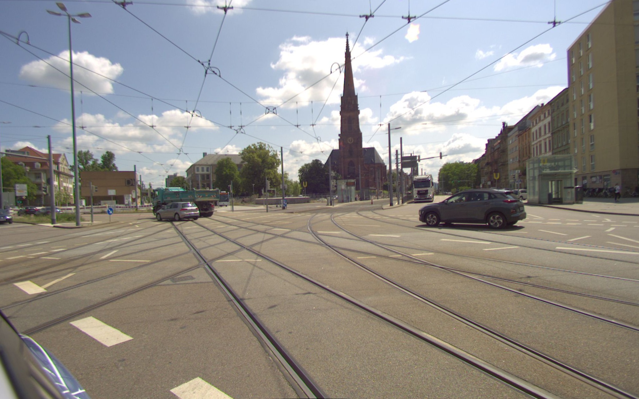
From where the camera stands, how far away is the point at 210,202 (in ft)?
95.0

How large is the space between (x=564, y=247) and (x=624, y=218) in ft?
43.6

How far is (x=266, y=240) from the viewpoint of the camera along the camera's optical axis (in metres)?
13.0

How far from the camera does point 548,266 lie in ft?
21.7

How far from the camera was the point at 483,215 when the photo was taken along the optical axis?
12996 mm

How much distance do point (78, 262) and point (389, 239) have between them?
386 inches

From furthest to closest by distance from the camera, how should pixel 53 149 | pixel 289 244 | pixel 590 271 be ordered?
pixel 53 149 > pixel 289 244 > pixel 590 271

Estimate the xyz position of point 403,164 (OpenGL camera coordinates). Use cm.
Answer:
(1172, 429, -4353)

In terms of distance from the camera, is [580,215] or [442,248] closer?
[442,248]

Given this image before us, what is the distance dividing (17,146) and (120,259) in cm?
2466

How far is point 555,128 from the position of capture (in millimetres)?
59057

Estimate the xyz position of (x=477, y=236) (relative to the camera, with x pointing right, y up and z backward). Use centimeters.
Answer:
(588, -134, -1195)

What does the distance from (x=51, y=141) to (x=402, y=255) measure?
31.7 meters

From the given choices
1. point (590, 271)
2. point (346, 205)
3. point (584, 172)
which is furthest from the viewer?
point (346, 205)

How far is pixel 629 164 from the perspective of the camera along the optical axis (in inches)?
1488

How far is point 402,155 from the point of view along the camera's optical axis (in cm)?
4643

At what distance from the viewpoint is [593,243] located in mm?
9318

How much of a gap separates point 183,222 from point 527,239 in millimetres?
21845

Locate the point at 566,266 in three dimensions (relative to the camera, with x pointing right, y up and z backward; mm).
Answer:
(5036, -1325, -6629)

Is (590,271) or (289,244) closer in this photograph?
(590,271)

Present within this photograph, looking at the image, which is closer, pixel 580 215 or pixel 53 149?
pixel 580 215

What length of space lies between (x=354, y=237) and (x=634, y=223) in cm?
1302

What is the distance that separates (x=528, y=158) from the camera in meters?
76.9
